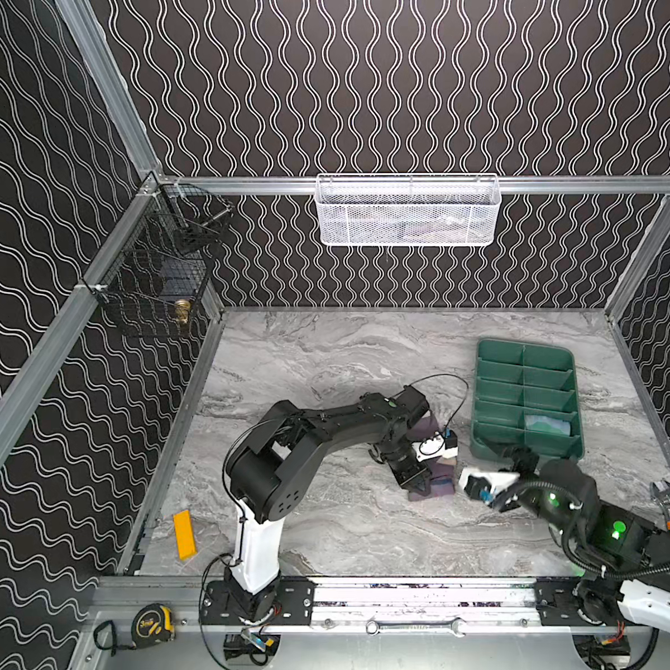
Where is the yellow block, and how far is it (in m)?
(185, 524), 0.850 m
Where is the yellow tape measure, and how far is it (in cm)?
(153, 622), 71.1 cm
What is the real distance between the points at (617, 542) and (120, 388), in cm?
91.6
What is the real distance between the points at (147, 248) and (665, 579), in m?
1.119
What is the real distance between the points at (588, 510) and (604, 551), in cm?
6.2
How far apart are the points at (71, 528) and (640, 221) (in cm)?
136.7
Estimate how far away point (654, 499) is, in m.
0.876
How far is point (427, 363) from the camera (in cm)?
111.8
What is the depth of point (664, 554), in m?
0.534
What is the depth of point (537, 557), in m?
0.817
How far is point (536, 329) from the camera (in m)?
1.191
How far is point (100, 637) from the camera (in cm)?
72.7
